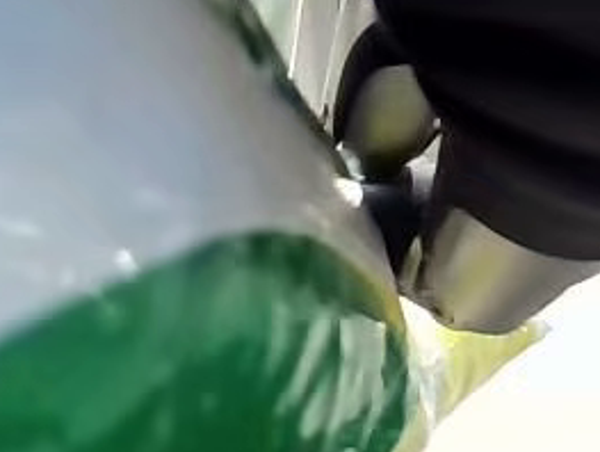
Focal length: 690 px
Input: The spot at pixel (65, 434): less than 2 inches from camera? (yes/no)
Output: no
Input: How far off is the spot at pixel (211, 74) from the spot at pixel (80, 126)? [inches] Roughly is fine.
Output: 1 inch
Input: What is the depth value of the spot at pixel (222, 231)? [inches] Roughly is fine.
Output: 4 inches
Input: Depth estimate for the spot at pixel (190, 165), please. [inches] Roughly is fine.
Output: 3 inches
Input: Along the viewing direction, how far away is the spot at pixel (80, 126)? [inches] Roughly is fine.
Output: 3 inches
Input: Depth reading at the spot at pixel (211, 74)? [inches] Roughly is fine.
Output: 3 inches
